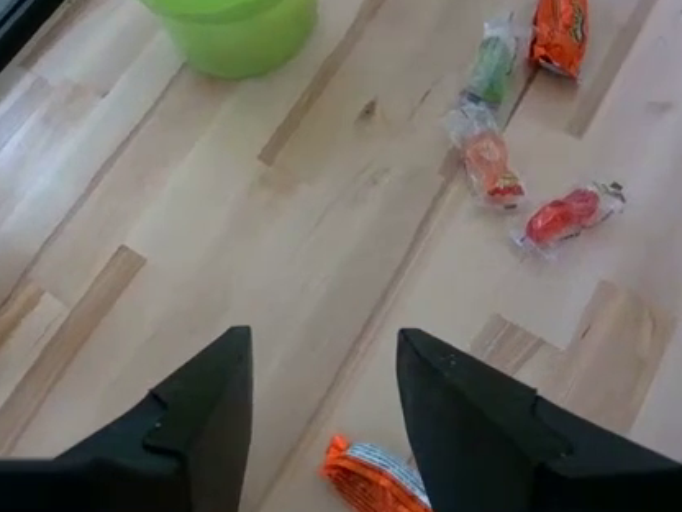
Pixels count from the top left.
the spot at <289, 12> observed depth: 332 millimeters
range to the orange candy at <381, 483>: 266 millimeters
estimated depth of the spot at <210, 161>: 354 millimeters
